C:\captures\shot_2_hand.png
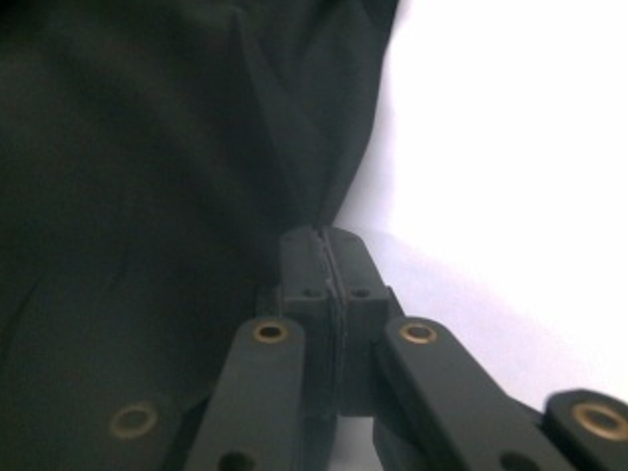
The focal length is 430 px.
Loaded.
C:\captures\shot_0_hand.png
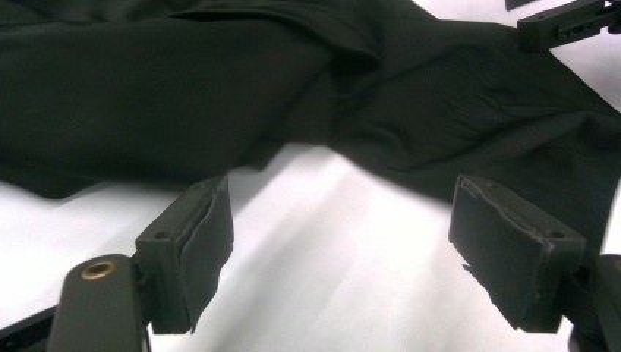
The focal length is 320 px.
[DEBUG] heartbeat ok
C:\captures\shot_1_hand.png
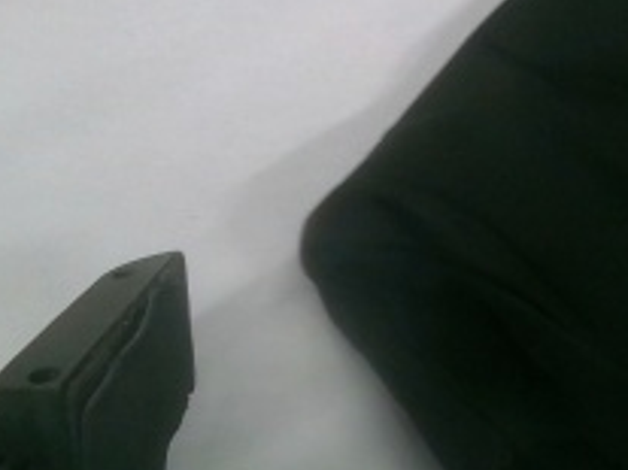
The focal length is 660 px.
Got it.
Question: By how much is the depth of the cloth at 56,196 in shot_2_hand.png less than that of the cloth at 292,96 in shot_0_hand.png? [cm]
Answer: 3.1 centimetres.

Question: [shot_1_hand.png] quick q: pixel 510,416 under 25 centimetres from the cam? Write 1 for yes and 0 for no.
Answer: 1

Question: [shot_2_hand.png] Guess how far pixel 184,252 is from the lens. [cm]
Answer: 12.7 centimetres.

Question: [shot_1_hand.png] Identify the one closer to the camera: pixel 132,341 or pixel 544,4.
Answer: Pixel 132,341.

